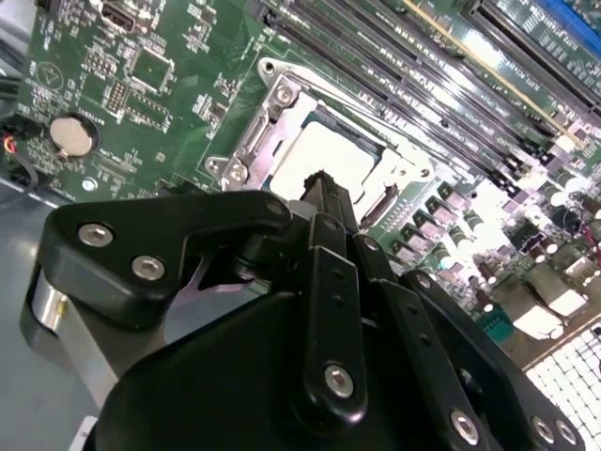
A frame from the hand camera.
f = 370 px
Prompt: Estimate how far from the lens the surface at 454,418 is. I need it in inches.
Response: around 2.6 inches

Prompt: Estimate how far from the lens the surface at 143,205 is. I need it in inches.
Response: around 3.5 inches

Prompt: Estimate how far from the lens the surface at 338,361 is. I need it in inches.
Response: around 2.7 inches

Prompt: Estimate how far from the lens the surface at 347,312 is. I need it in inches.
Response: around 3.3 inches

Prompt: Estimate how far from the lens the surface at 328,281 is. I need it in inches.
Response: around 3.5 inches

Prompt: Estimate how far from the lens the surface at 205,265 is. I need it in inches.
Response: around 4.0 inches

